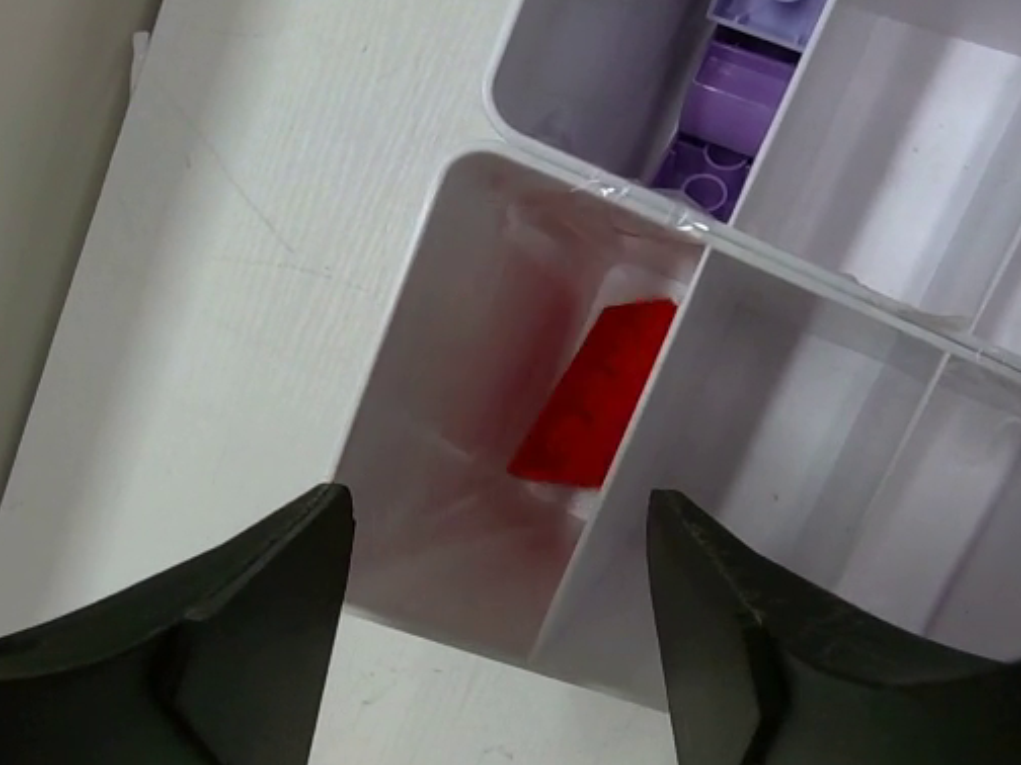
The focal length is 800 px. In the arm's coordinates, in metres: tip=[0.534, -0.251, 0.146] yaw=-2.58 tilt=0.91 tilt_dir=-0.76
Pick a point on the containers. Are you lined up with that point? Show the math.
Containers: pixel (398, 361)
Going straight down, the gripper lands at: (608, 467)
Gap right in the image ≈ -0.021 m
Gap up in the image ≈ 0.029 m
Image right, in the arm's axes = (cos(yaw), sin(yaw)) = (cos(-2.58), sin(-2.58)) = (-0.846, -0.533)
Image up, in the arm's axes = (-sin(yaw), cos(yaw)) = (0.533, -0.846)
Move = gap right * image right + gap up * image up = -0.021 * (-0.846, -0.533) + 0.029 * (0.533, -0.846) = (0.033, -0.013) m
New position = tip + move = (0.534, -0.251) + (0.033, -0.013) = (0.567, -0.264) m
Distance to move = sqrt(0.033^2 + (-0.013)^2) = 0.035 m
Lined up (within 0.02 m)? 0.035 >= 0.02, so no
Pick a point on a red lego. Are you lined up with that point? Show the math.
Red lego: pixel (598, 391)
Going straight down, the gripper lands at: (608, 467)
Gap right in the image ≈ -0.005 m
Gap up in the image ≈ 0.023 m
Image right, in the arm's axes = (cos(yaw), sin(yaw)) = (cos(-2.58), sin(-2.58)) = (-0.846, -0.533)
Image up, in the arm's axes = (-sin(yaw), cos(yaw)) = (0.533, -0.846)
Move = gap right * image right + gap up * image up = -0.005 * (-0.846, -0.533) + 0.023 * (0.533, -0.846) = (0.016, -0.017) m
New position = tip + move = (0.534, -0.251) + (0.016, -0.017) = (0.550, -0.268) m
Distance to move = sqrt(0.016^2 + (-0.017)^2) = 0.023 m
Lined up (within 0.02 m)? 0.023 >= 0.02, so no
